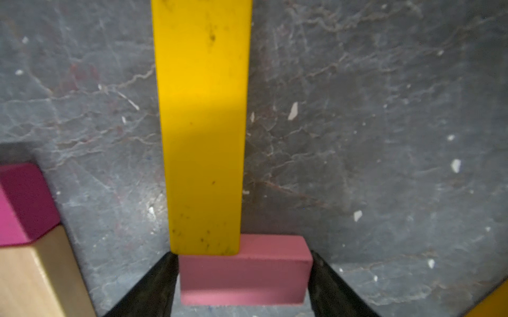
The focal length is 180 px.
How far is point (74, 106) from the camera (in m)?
0.071
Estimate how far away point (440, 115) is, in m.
0.079
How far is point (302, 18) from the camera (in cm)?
6.6
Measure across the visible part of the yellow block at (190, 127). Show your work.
Physical size ≈ 2.9 cm
Opposite edges: (161, 127), (245, 127)
Apparent size = 245 - 161 = 84 px
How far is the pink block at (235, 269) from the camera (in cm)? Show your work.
Physical size ≈ 5.9 cm
Opposite edges: (179, 269), (310, 269)
Apparent size = 310 - 179 = 131 px
Distance = focal length * physical size / apparent size = 180 * 5.9 / 131 = 8.1 cm
